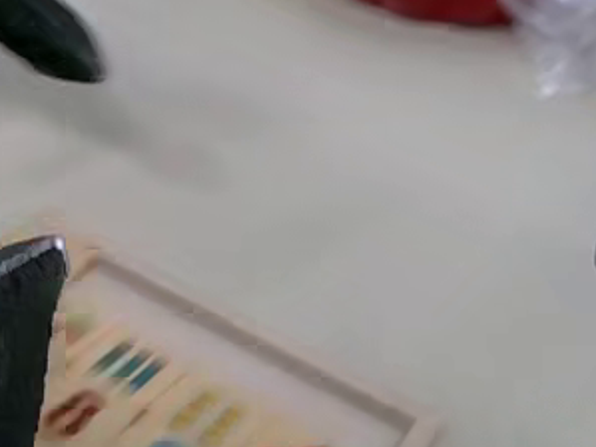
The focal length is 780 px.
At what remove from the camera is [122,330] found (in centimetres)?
29.5

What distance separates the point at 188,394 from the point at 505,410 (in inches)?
4.54

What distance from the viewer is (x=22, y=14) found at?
34.7 cm

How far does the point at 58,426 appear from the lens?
255mm

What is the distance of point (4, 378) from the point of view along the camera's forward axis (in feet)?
0.261

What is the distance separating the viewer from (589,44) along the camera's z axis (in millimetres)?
541

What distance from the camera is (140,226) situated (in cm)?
35.3

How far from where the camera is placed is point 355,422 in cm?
27.4

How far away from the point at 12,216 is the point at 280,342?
14.2 centimetres

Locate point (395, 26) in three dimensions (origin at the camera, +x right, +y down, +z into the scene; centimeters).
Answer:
(7.3, -14.8, 58.9)

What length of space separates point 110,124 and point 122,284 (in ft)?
0.449

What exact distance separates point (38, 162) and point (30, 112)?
5.5 centimetres

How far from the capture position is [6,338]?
8.1 cm

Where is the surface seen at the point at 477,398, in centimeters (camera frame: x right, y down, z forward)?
(6.6, 6.5, 29.2)

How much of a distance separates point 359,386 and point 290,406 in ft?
0.096

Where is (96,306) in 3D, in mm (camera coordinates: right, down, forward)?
(-80, 33, 305)

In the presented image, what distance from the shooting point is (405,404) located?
28.4 centimetres
